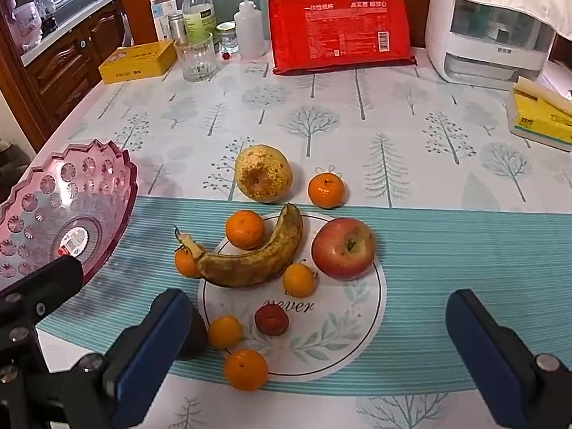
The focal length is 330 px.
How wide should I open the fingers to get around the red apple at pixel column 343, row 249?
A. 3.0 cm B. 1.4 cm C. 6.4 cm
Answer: C.
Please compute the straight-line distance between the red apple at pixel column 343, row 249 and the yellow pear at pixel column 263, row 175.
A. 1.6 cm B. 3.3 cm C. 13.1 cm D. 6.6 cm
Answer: C.
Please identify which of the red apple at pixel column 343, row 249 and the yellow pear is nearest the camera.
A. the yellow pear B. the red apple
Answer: B.
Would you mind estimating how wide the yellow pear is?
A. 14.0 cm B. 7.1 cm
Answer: B.
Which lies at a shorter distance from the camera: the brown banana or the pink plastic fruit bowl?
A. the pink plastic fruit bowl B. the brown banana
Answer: B.
